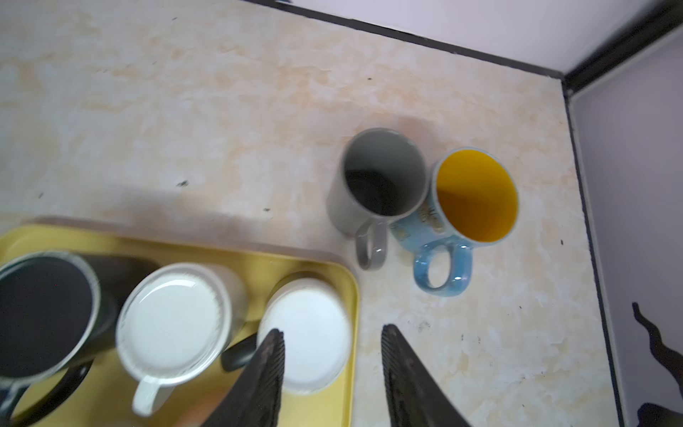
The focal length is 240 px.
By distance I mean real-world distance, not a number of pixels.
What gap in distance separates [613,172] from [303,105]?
1.698 feet

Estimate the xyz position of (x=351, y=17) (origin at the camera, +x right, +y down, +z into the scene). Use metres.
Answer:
(0.035, -0.303, 0.418)

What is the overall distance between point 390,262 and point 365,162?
4.93 inches

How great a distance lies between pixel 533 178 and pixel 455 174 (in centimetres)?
20.9

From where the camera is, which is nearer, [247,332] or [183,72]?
[247,332]

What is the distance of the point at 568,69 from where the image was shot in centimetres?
45.6

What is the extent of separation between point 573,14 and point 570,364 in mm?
488

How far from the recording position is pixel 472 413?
272 mm

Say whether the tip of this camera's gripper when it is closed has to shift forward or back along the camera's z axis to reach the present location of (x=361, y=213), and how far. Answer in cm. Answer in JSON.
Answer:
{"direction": "forward", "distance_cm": 10.8}

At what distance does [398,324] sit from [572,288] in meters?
0.26

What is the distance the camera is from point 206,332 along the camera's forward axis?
185 millimetres

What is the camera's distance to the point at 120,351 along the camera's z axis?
175 mm

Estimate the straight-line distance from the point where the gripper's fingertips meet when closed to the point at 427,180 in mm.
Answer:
160

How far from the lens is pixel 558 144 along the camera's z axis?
0.39 metres

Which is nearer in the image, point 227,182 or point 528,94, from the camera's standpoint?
point 227,182

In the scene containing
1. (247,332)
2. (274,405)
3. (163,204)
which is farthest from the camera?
(163,204)

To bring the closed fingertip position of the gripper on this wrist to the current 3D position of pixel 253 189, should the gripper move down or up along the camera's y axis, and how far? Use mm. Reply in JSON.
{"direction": "up", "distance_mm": 67}

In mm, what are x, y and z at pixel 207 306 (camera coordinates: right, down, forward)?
(-97, 76, 189)

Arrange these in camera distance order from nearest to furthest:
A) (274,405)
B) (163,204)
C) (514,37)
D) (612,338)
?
(274,405) → (163,204) → (612,338) → (514,37)

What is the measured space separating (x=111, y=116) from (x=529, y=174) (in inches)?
23.18

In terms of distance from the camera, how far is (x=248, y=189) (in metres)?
0.30

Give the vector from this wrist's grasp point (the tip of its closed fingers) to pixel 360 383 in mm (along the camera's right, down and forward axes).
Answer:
(33, 135, 168)

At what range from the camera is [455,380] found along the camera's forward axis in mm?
278

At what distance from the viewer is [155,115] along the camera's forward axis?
0.31 metres

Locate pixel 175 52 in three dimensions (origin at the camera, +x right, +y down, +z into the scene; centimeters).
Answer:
(-22.0, -19.8, 33.6)

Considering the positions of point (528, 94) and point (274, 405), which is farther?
point (528, 94)

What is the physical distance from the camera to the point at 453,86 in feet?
1.28
